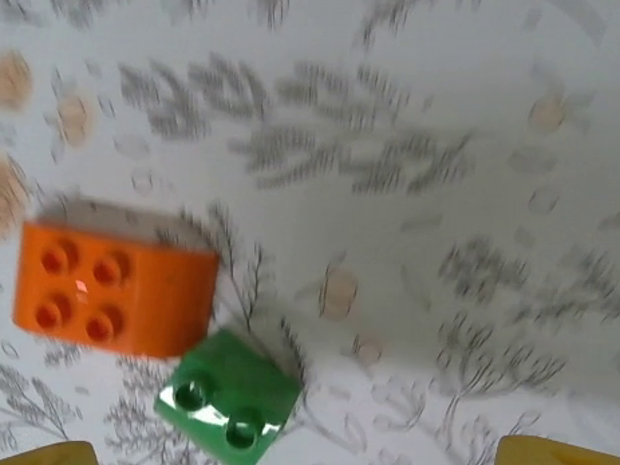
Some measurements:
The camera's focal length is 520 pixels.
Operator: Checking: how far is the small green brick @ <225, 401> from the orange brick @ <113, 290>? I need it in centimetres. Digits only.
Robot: 5
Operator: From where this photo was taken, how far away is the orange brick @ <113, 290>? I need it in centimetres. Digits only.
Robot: 14
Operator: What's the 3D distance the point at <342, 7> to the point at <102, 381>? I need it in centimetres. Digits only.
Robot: 14
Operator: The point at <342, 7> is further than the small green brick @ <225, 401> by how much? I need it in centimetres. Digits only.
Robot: 2
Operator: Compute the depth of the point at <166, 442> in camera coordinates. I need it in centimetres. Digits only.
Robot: 16
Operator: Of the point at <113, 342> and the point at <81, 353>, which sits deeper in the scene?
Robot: point at <81, 353>
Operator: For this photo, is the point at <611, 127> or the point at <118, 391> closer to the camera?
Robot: point at <611, 127>
